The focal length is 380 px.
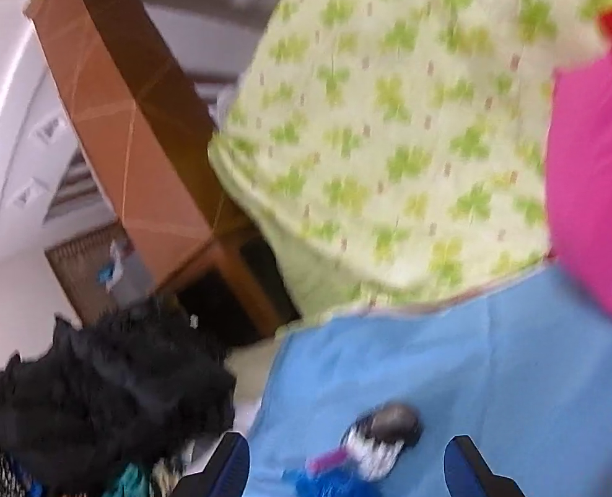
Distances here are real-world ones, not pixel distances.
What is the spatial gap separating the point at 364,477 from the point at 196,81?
407.2 cm

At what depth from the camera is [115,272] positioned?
414.3 centimetres

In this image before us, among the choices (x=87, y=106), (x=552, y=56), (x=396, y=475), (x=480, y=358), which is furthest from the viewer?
(x=87, y=106)

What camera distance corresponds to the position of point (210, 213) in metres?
1.218

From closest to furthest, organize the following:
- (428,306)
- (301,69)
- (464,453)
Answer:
(464,453) → (428,306) → (301,69)

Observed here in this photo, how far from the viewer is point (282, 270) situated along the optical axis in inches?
51.21

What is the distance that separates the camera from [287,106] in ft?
3.858

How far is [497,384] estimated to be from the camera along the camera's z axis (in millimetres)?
399

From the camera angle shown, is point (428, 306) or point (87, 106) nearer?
point (428, 306)

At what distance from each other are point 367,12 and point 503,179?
2.083ft

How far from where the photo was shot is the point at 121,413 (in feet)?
2.481

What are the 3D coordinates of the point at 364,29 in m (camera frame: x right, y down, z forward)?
(0.151, -0.671, 0.997)

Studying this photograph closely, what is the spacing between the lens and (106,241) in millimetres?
4272

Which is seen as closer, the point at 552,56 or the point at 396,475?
the point at 396,475

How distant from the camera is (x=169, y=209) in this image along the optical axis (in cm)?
123.6

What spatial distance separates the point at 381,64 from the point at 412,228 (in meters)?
0.491

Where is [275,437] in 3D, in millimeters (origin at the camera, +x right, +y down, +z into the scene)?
(-61, 339, 629)

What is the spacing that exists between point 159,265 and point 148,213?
0.650 ft

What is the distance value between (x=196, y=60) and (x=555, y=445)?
3.849m

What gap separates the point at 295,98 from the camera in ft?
3.801

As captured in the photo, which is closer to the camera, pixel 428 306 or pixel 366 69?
pixel 428 306

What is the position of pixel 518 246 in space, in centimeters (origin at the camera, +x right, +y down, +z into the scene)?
(48.1, -2.6, 78.1)

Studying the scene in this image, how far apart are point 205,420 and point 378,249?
613 millimetres
